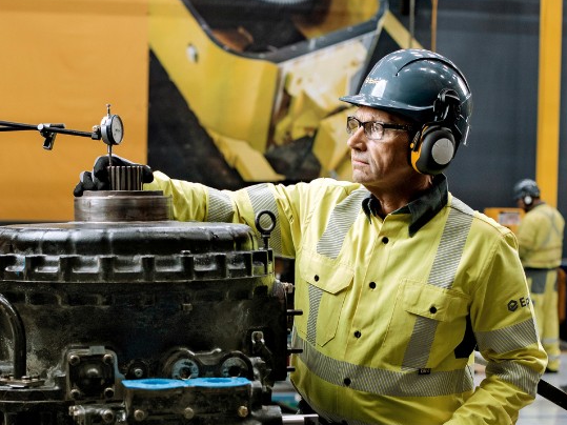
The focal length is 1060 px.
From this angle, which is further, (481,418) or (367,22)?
(367,22)

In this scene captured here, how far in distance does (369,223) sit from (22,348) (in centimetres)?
99

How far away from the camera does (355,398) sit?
215cm

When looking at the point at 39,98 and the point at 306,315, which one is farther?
the point at 39,98

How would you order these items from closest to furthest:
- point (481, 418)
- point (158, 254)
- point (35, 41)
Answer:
point (158, 254)
point (481, 418)
point (35, 41)

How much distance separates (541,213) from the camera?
30.1ft

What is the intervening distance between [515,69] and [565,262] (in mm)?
1946

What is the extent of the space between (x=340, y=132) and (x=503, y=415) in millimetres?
8064

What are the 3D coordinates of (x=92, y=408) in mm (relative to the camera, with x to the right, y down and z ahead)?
(-254, 260, 1398)

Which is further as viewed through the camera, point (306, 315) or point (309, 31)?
point (309, 31)

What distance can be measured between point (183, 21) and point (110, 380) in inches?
337

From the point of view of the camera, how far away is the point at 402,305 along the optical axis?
213 centimetres

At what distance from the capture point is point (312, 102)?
32.8ft

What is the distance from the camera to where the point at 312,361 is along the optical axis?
7.37 ft

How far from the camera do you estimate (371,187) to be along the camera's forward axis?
2239 millimetres

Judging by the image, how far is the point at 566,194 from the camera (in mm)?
10989

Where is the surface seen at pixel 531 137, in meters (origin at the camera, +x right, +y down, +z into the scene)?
(2.44, -0.74, 10.58)

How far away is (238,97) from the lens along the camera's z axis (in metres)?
9.85

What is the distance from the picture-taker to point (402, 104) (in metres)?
2.13

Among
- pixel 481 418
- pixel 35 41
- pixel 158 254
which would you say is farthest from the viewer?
pixel 35 41

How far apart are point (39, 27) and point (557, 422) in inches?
218

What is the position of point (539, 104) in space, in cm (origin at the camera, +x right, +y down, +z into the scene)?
(247, -104, 1040)

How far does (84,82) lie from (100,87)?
0.49ft
